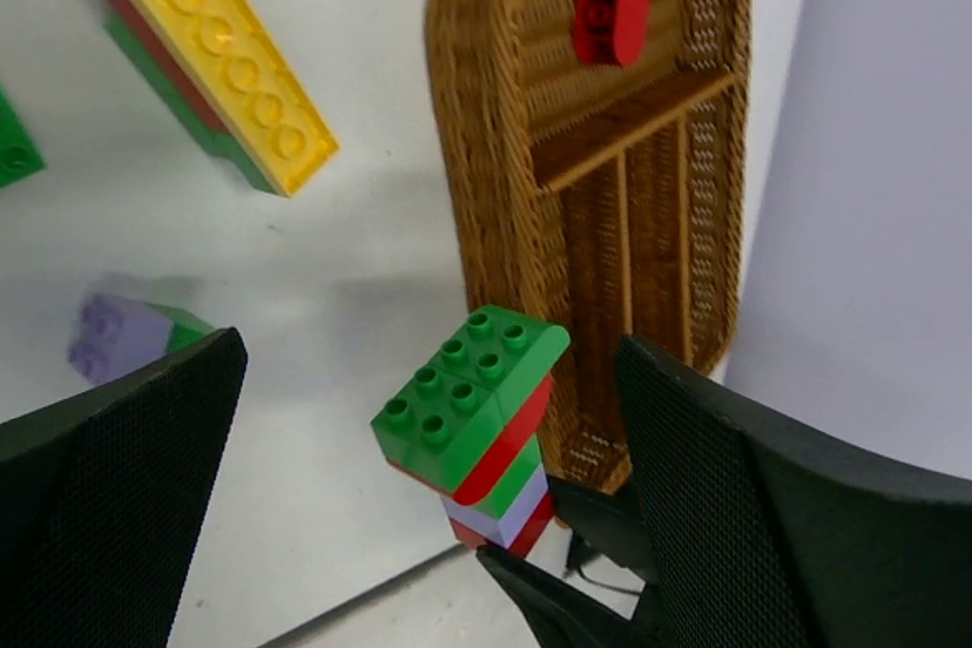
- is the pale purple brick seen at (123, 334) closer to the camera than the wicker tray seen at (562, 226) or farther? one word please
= closer
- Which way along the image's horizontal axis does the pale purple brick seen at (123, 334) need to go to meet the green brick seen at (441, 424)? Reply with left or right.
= right
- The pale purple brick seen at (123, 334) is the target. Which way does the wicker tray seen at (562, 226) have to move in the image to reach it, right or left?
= left
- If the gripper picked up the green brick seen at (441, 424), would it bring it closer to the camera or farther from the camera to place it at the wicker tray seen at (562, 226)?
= farther
